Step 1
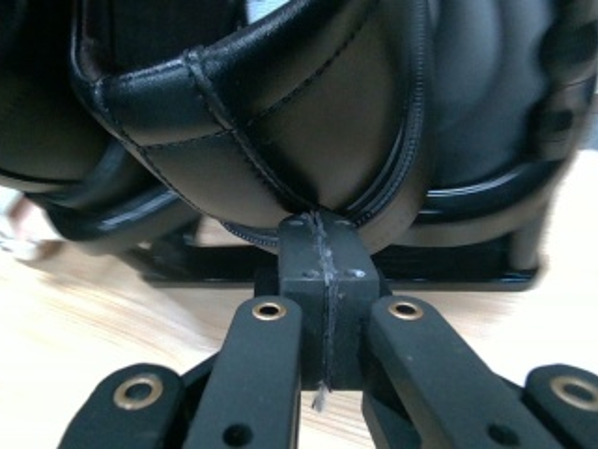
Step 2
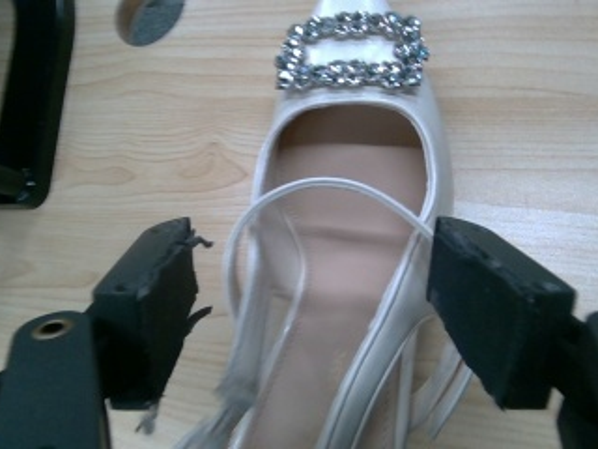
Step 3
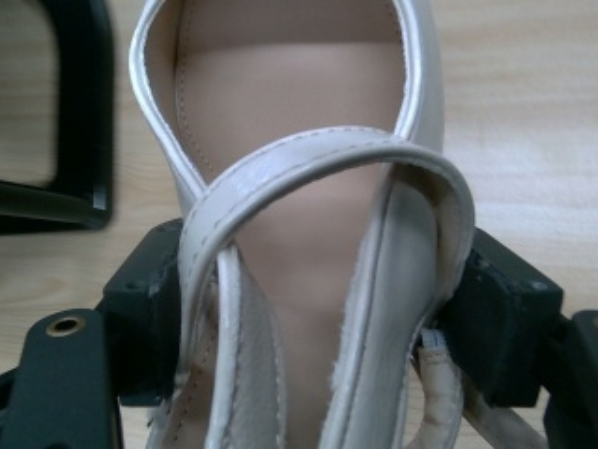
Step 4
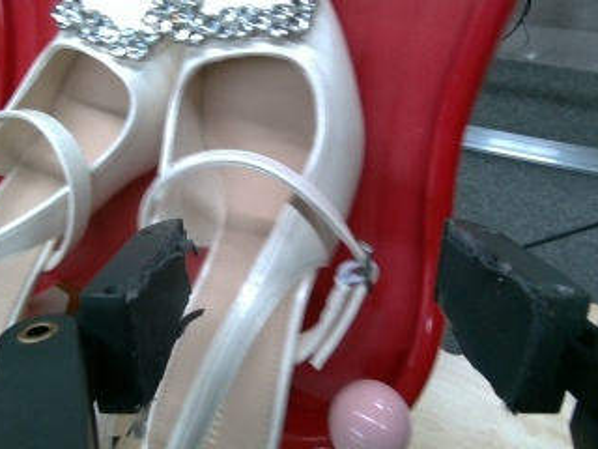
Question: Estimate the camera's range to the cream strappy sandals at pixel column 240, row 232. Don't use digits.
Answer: nineteen centimetres

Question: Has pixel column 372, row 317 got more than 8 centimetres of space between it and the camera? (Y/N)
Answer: Y

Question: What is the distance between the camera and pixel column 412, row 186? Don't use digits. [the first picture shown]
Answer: twelve centimetres

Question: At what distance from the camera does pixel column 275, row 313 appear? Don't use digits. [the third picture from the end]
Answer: eighteen centimetres

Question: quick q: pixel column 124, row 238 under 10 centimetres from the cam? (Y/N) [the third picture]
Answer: N

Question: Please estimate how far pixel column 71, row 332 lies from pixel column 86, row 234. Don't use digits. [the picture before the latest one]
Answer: twenty-one centimetres

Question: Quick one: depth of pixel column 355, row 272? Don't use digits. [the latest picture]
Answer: fourteen centimetres

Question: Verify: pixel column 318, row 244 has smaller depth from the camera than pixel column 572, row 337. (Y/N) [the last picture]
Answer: N

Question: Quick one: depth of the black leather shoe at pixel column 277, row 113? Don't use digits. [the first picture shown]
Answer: nine centimetres

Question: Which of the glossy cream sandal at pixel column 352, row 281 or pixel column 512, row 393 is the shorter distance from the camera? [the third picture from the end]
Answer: pixel column 512, row 393

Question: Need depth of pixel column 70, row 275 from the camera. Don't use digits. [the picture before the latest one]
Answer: twenty-five centimetres

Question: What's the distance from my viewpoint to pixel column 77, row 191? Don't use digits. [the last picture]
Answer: sixteen centimetres

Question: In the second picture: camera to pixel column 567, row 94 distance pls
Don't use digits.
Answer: seventeen centimetres

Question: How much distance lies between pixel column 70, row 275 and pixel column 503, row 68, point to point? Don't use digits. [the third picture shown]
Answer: twenty-seven centimetres

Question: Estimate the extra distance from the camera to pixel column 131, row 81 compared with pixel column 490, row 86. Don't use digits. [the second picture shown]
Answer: five centimetres

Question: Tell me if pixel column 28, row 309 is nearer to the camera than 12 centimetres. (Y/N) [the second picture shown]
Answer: N

